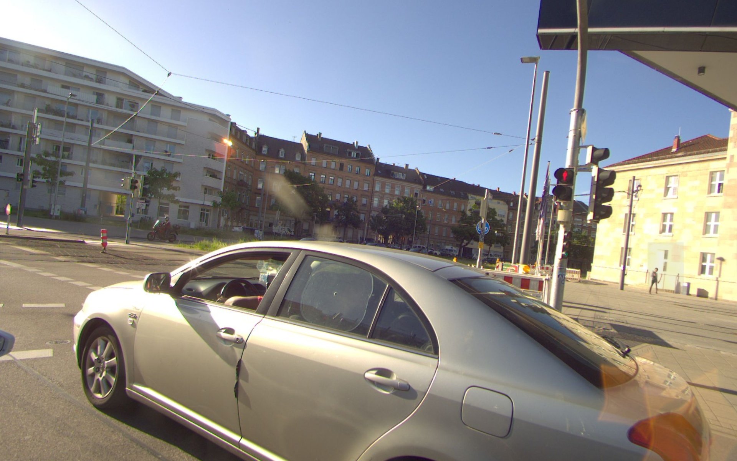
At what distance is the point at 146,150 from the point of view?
186ft

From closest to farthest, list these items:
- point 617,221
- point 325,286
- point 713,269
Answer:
point 325,286
point 713,269
point 617,221

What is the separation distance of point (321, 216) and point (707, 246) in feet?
172

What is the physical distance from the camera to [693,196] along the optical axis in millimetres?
34916

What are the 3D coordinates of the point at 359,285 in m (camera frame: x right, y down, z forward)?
(-0.08, 0.33, 2.94)

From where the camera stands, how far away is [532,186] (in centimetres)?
1534

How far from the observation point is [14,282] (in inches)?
286

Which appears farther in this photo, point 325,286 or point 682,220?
point 682,220

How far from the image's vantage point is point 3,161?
51217 mm

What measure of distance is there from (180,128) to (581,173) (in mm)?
63987

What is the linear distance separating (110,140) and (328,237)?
3741 cm

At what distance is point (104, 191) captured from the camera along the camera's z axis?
55.5 meters

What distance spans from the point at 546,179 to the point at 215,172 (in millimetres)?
55676

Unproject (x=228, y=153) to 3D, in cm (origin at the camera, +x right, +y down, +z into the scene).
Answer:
(-2454, -1450, 6562)

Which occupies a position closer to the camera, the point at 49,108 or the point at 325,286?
the point at 325,286

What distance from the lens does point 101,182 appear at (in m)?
55.4

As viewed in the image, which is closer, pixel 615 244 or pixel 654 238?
pixel 654 238

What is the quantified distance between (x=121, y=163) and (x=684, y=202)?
70780 millimetres

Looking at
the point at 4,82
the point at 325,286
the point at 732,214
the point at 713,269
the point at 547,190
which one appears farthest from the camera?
the point at 4,82

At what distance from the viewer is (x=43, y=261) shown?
11.0 meters

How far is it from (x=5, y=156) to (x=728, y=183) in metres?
81.7

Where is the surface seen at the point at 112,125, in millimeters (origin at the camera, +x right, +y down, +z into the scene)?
(-38482, -16515, 56583)

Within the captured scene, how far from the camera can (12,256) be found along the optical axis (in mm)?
10890
